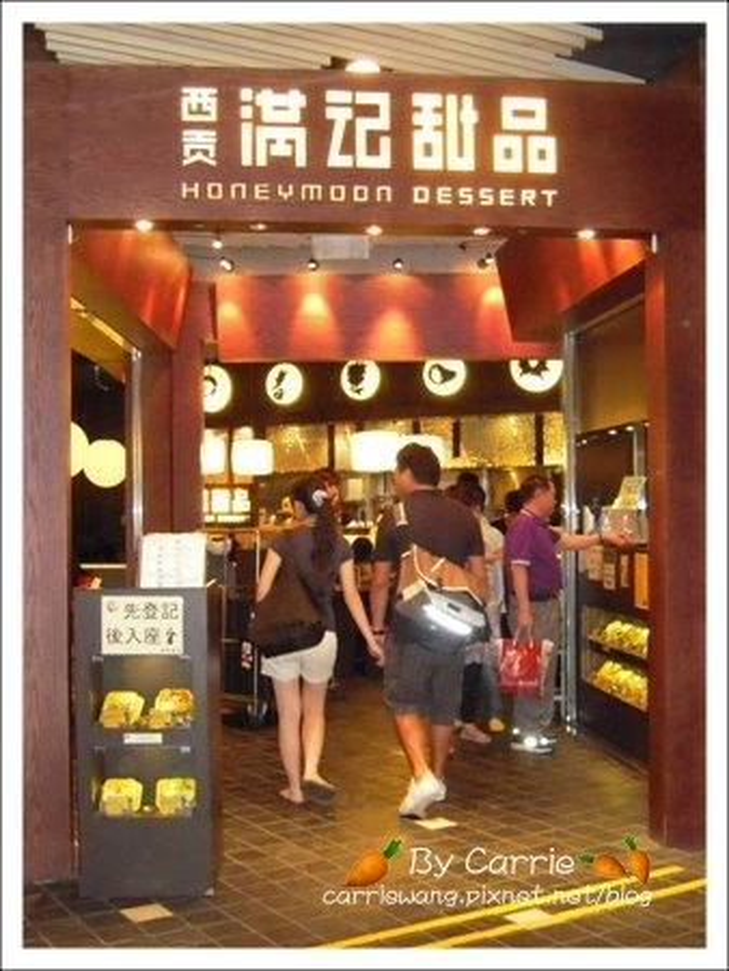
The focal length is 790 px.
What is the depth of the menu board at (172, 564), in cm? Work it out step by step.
Edges: (138, 559), (206, 559)
Real size ≈ 26.0 cm
Size in the image = 206 − 138 = 68 px
Distance from the camera = focal length × real size ÷ size in the image = 790 × 26.0 ÷ 68 = 302.1 cm
